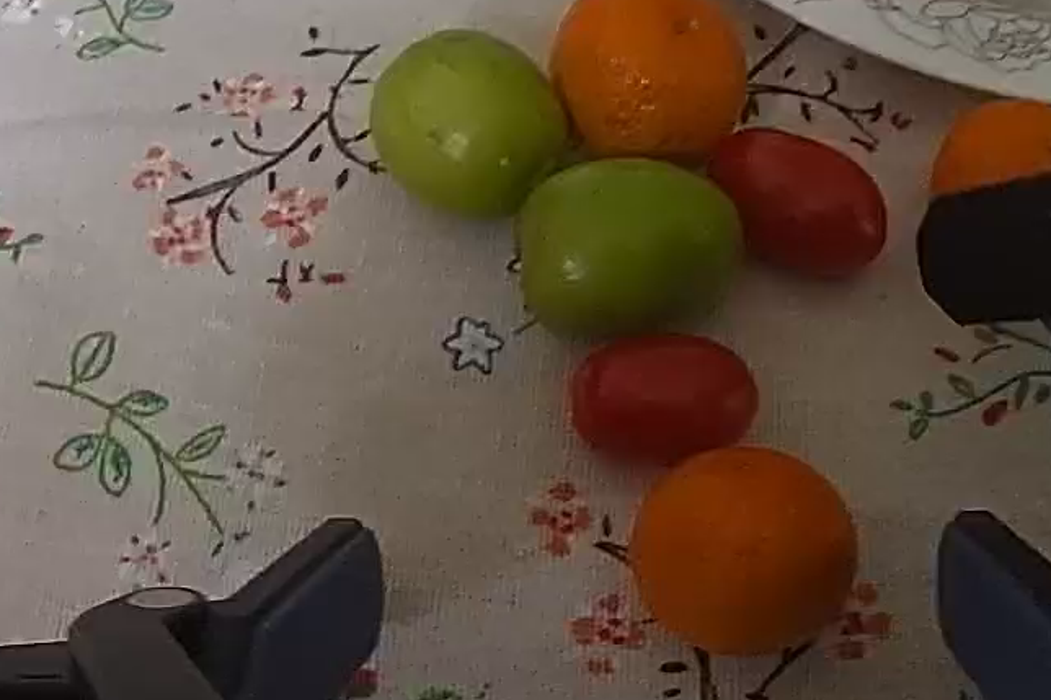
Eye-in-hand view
Operator: Does the red tomato located at <808, 203> fit in 0.01 m of space side to side?
Robot: no
Operator: Which one is less deep in the scene, the green fruit located at <627, 240> or the orange located at <745, 549>?
Robot: The closer one is the orange.
Operator: Does the orange located at <745, 549> stretch wider than 0.052 m?
Robot: no
Operator: Say the depth of the red tomato located at <808, 203>.
Robot: Roughly 0.197 m from the viewpoint.
Operator: To grasp the green fruit located at <627, 240>, what opening width is needed?
Robot: Something like 0.034 m.
